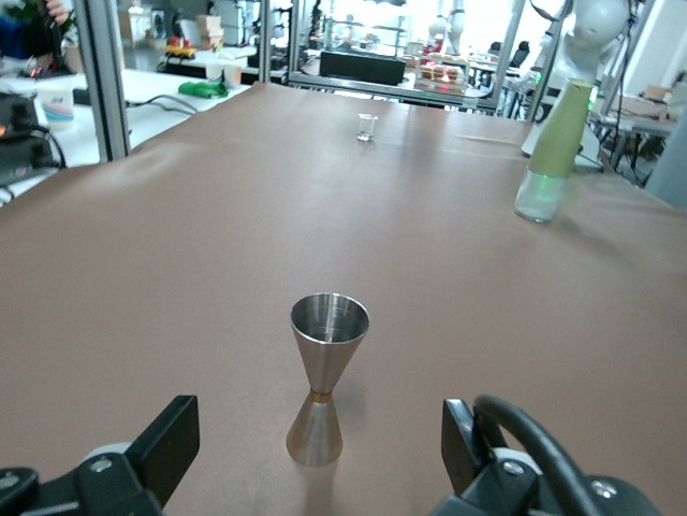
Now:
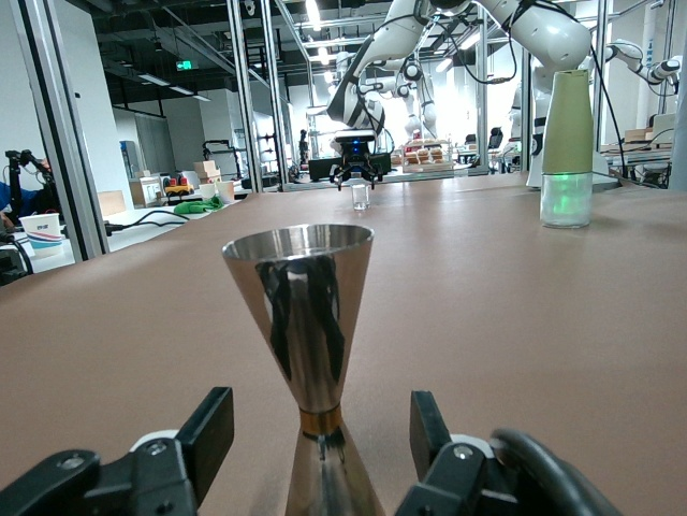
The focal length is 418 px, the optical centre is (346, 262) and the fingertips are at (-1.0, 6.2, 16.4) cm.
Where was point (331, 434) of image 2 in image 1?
[325, 403]
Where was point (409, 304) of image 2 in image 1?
[384, 280]
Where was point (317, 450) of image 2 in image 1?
[316, 412]
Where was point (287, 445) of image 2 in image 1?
[290, 392]
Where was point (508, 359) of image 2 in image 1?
[439, 349]
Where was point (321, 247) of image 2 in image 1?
[340, 329]
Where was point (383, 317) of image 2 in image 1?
[363, 289]
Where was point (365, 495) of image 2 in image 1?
[334, 430]
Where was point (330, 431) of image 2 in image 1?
[325, 402]
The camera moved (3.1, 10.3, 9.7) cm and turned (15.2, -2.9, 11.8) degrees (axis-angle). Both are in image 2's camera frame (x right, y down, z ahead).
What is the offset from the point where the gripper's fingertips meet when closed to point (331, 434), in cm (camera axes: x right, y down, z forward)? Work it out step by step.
Match in image 1: (325, 403)
Lens distortion: small
Without the rotation = (325, 403) rotated by (-15.2, 2.9, -11.8) degrees = (391, 541)
Disparity in y = 541 - 434 = 107 px
Pixels from centre = 541 - 262 = 279 px
Depth = (focal length * move down - pixels from centre * move ahead) / disparity = (418 * 10.3 - 279 * 9.7) / 107 = (4305.4 - 2706.3) / 107 = 1599.1 / 107 = 14.9 cm
Right of the camera = (x - centre x) * depth / focal length = (331 - 346) * 14.9 / 418 = -0.5 cm
Down from the camera = (y - centre y) * depth / focal length = (434 - 262) * 14.9 / 418 = 6.1 cm
From the fingertips = (right, down, depth) - fingertips = (-0.5, 6.1, 14.9) - (-1.0, 6.2, 16.4) = (0.5, -0.1, -1.5) cm
Between the fingers? yes
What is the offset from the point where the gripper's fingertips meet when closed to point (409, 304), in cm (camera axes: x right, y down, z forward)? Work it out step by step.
Match in image 1: (384, 280)
Lens distortion: small
Without the rotation = (384, 280) rotated by (-15.2, 2.9, -11.8) degrees = (423, 384)
Disparity in y = 384 - 304 = 80 px
Pixels from centre = 384 - 262 = 122 px
Depth = (focal length * move down - pixels from centre * move ahead) / disparity = (418 * 10.3 - 122 * 9.7) / 80 = (4305.4 - 1183.4) / 80 = 3122 / 80 = 39.0 cm
Right of the camera = (x - centre x) * depth / focal length = (409 - 346) * 39.0 / 418 = 5.9 cm
Down from the camera = (y - centre y) * depth / focal length = (304 - 262) * 39.0 / 418 = 3.9 cm
From the fingertips = (right, down, depth) - fingertips = (5.9, 3.9, 39.0) - (-1.0, 6.2, 16.4) = (6.9, -2.3, 22.6) cm
Between the fingers? no
